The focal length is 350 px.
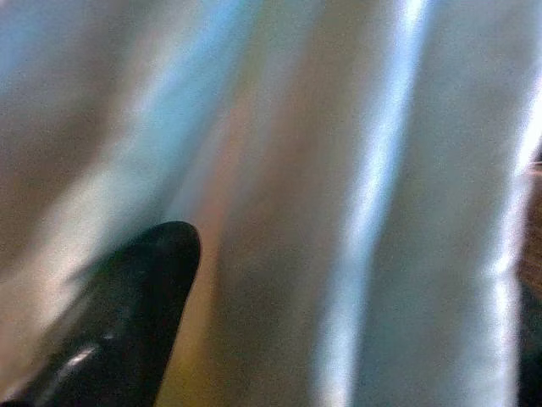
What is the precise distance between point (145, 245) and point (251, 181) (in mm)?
33

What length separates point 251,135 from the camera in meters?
0.095

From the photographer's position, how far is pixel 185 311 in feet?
0.295

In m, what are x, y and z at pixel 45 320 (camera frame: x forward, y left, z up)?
(0.067, 0.045, -0.023)

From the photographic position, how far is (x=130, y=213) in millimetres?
77

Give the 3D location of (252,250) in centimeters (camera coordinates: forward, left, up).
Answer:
(8.8, 0.6, -1.2)

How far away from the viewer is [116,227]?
74 mm

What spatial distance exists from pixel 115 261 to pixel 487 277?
0.071 m

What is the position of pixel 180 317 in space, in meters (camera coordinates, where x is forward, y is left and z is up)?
(0.082, 0.022, -0.027)

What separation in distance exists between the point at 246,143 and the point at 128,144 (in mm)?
31

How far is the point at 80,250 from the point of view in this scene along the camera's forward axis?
71 mm

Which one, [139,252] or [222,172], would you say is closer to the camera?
[139,252]

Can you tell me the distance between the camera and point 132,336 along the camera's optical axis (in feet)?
0.204

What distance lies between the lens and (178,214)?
9.1cm

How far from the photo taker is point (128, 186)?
7.7 cm

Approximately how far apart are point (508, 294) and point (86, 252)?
0.081 metres

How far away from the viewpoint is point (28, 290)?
0.067m
